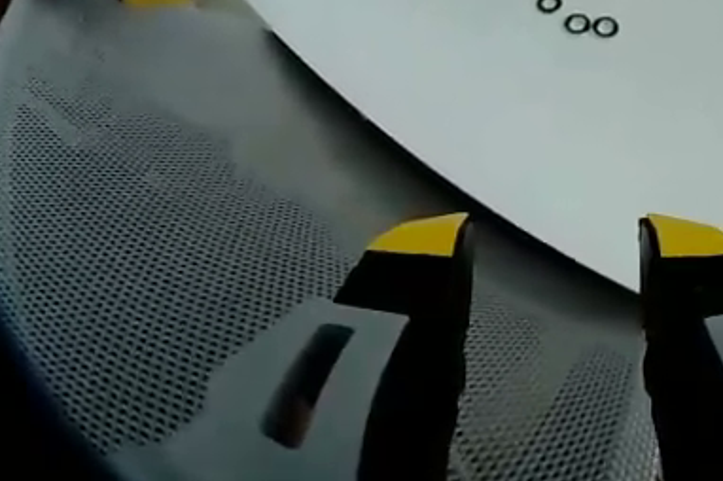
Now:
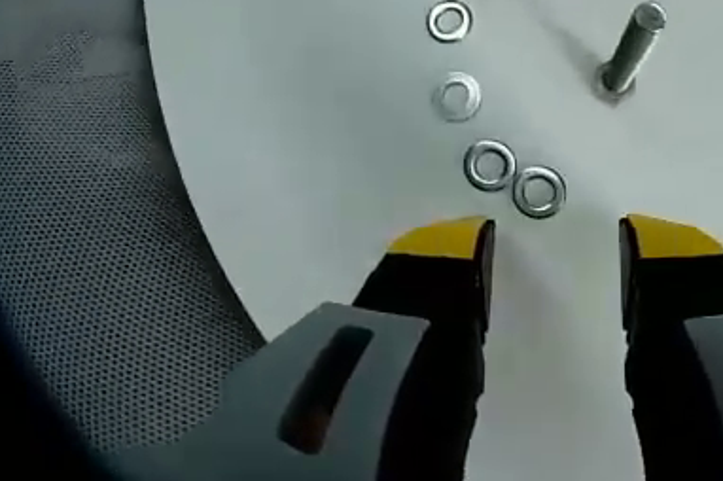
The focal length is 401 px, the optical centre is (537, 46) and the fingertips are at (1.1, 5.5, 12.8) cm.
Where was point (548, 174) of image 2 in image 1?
[608, 16]
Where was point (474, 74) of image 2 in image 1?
out of view
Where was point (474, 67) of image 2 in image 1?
out of view
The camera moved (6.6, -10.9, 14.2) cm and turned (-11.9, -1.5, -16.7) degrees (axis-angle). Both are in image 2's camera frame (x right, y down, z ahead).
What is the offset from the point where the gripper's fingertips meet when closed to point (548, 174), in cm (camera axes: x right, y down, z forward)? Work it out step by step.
Match in image 1: (608, 16)
Lens distortion: small
With the camera's turn undone = (608, 16) rotated by (11.9, 1.5, 16.7) degrees = (639, -45)
Disparity in y = -45 - 174 = -219 px
Pixels from centre = -45 - 46 = -91 px
Depth = (focal length * move down - pixels from centre * move ahead) / disparity = (401 * (-10.9) - (-91) * 14.2) / (-219) = (-4370.9 - (-1292.2)) / (-219) = -3078.7 / (-219) = 14.1 cm
Right of the camera ≈ 0.4 cm
Down from the camera ≈ 4.7 cm
Offset = (right, down, depth) - fingertips = (0.4, 4.7, 14.1) - (1.1, 5.5, 12.8) = (-0.7, -0.8, 1.3) cm
Between the fingers? maybe
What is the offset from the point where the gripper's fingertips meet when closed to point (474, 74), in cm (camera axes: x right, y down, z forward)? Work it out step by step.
Match in image 1: out of view, so can't triangulate
Depth by eye ≈ 15.4 cm
Right of the camera = (x - centre x) * depth / focal length = (474 - 537) * 15.4 / 401 = -2.4 cm
Down from the camera = (y - centre y) * depth / focal length = (74 - 46) * 15.4 / 401 = 1.1 cm
Offset = (right, down, depth) - fingertips = (-2.4, 1.1, 15.4) - (1.1, 5.5, 12.8) = (-3.5, -4.4, 2.6) cm
Between the fingers? no
